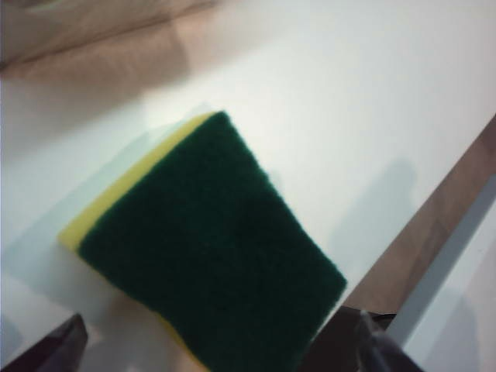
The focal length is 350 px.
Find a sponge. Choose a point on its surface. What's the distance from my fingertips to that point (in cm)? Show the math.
Where the fingertips would meet: at (220, 328), depth ≈ 9.5 cm
Sponge: at (194, 232), depth ≈ 12.2 cm
Ahead = object depth - fingertip depth = 12.2 - 9.5 = 2.7 cm
Right of the fingertips ≈ -1.2 cm
Down from the fingertips ≈ -2.2 cm
Distance = sqrt(ahead^2 + right^2 + down^2) = sqrt(2.7^2 + (-1.2)^2 + (-2.2)^2) = 3.7 cm
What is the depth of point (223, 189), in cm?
12.9
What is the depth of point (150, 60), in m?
0.14
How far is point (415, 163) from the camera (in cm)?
26.0
